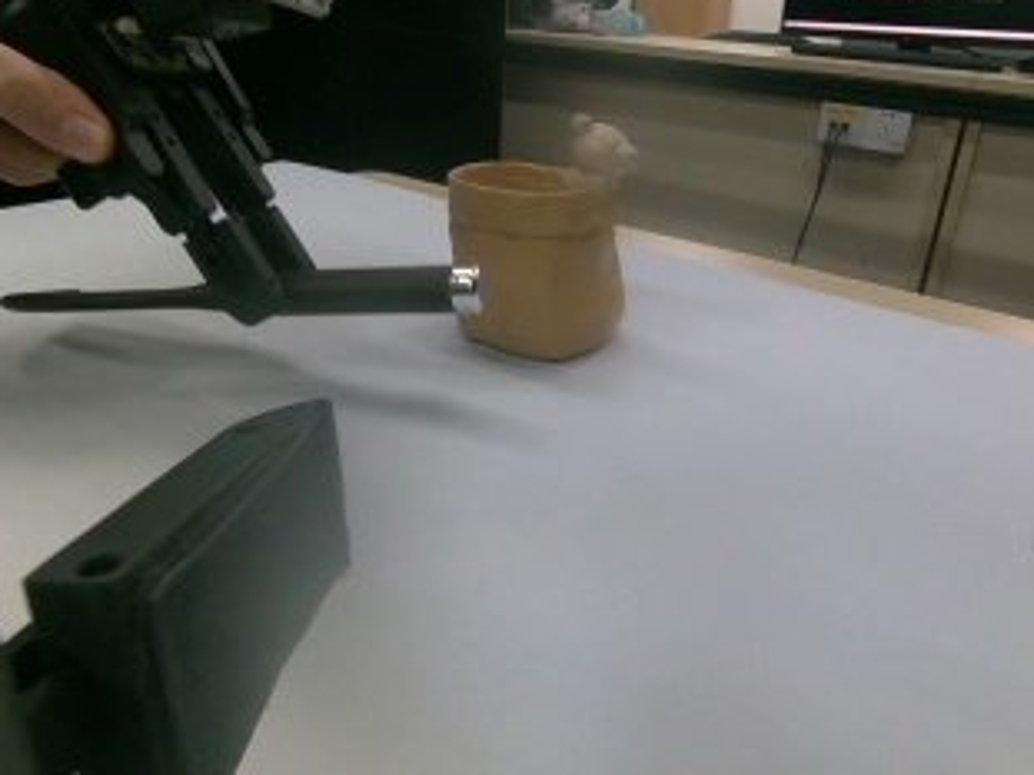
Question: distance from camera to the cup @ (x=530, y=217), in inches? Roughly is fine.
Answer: 12 in

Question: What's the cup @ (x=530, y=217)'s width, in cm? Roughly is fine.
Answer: 7 cm

